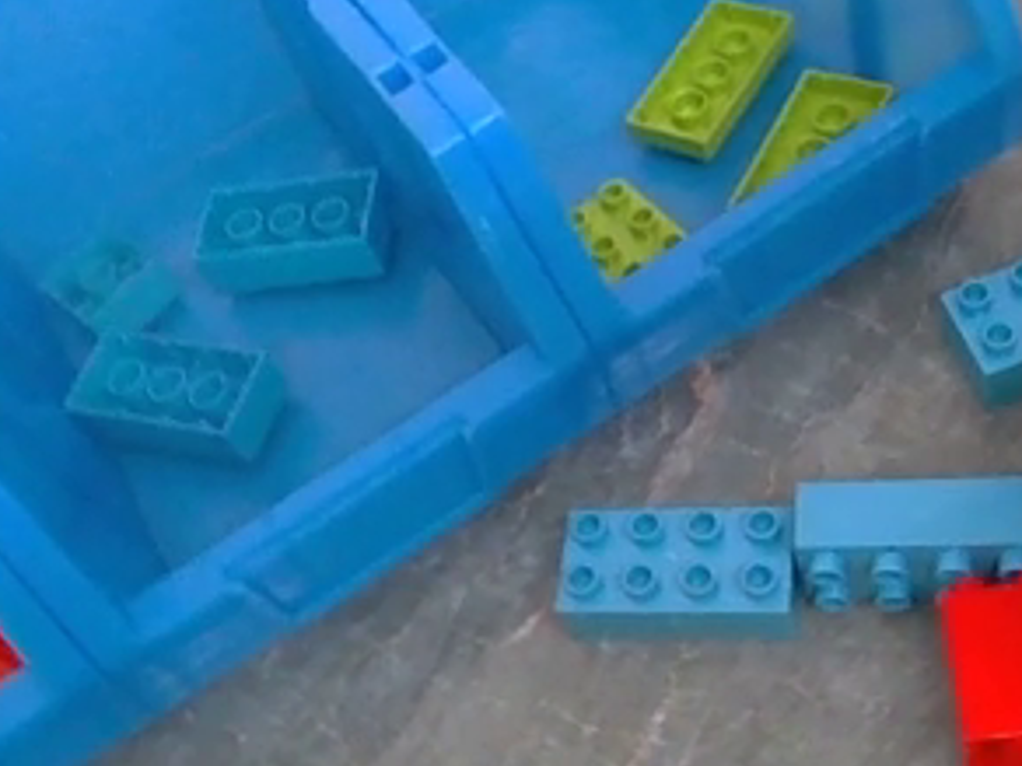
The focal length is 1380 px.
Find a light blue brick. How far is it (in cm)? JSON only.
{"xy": [894, 547], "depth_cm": 34.7}
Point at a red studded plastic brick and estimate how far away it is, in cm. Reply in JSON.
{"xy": [1016, 645], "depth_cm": 32.6}
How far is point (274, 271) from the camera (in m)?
0.467
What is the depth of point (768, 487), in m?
0.400
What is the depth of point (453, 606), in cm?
40.3
